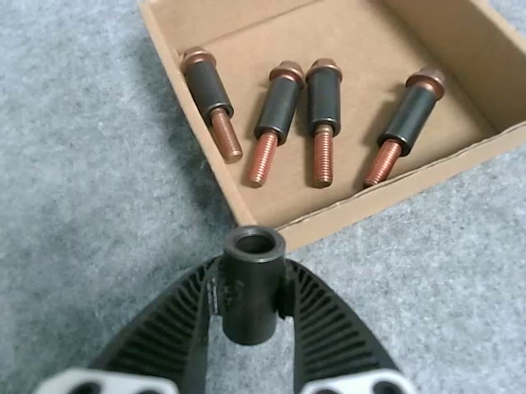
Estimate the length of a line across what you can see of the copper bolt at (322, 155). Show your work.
Physical size: about 3.2 cm
Opposite edges: (322, 187), (323, 125)
Size in the image = sqrt((323 - 322)^2 + (187 - 125)^2) = 62 px
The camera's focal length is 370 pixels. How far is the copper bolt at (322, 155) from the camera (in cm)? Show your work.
Depth = focal length * physical size / size in the image = 370 * 3.2 / 62 = 19.1 cm
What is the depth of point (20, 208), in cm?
19.0
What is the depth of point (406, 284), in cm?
16.0
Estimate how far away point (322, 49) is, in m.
0.22
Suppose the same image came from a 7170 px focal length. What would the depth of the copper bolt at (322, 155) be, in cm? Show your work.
Depth = focal length * physical size / size in the image = 7170 * 3.2 / 62 = 370.1 cm
